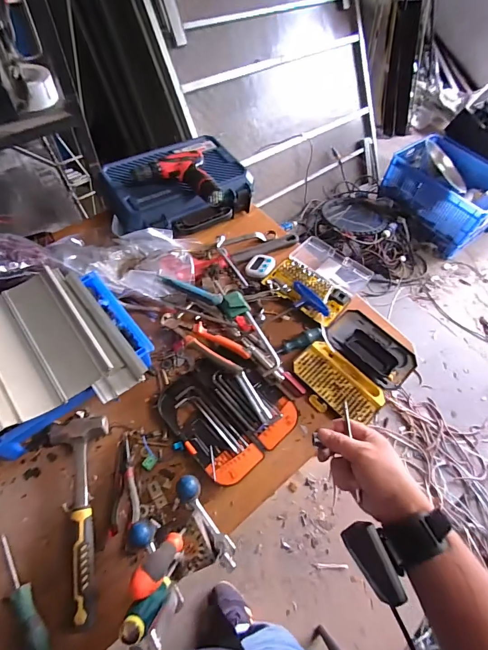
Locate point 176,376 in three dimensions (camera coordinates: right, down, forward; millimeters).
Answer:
(-136, 103, 700)

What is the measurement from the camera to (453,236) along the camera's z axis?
1755mm

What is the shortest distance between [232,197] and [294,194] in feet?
3.360

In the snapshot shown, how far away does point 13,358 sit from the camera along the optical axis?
574mm

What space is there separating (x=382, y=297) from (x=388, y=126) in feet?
4.298

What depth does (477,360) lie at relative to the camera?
1.523 m

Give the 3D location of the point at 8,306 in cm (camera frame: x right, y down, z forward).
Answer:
(-41.9, -3.3, 62.0)

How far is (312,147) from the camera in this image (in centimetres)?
174.7

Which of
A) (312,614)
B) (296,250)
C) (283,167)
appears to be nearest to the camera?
(296,250)

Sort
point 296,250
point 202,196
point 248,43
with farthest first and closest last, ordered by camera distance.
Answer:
point 248,43
point 296,250
point 202,196

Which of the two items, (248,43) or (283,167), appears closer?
(248,43)

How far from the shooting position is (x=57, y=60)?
0.747 m

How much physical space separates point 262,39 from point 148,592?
1.897 m

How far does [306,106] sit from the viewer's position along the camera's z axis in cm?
172.0

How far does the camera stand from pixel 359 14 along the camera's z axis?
173.1 cm

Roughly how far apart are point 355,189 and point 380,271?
0.539 metres

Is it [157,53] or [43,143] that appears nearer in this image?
[43,143]

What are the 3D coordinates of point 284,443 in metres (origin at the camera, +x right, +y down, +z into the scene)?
(0.076, 0.221, 0.649)

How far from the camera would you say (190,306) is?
76.3 centimetres

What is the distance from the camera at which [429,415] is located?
1374 millimetres

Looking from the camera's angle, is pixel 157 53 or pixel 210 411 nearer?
pixel 210 411

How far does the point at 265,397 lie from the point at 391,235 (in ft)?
4.574

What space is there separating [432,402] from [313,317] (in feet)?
3.099
